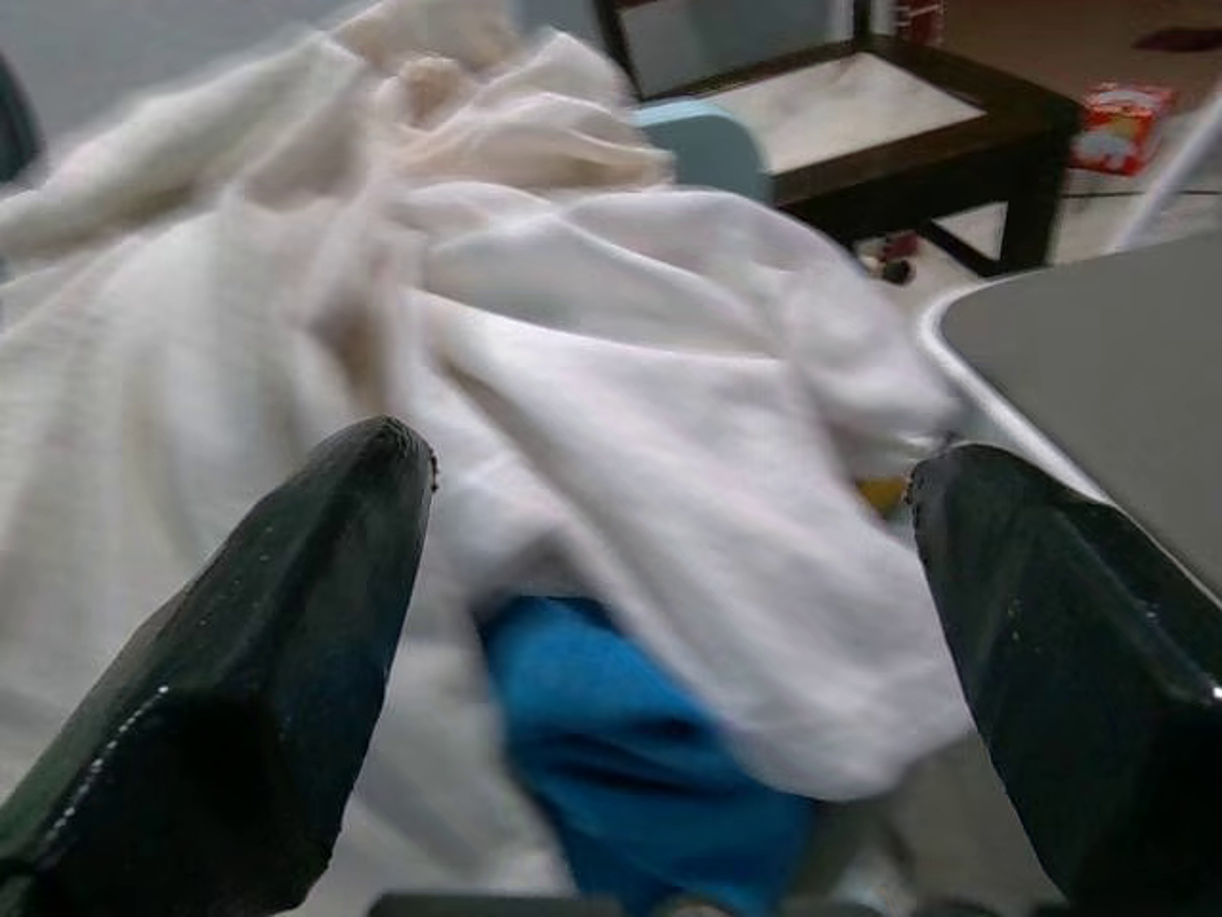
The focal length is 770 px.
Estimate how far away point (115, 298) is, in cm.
14.6
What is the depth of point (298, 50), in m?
0.176
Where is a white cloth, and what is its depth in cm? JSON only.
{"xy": [409, 214], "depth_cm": 17.2}
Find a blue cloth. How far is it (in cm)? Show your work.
Position in the image: (659, 816)
Edges: (561, 842), (692, 700)
Apparent size = √((692 − 561)² + (842 − 700)²) = 193 px
Physical size ≈ 3.6 cm
Depth = focal length × physical size ÷ apparent size = 770 × 3.6 ÷ 193 = 14.4 cm
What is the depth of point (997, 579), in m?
0.081
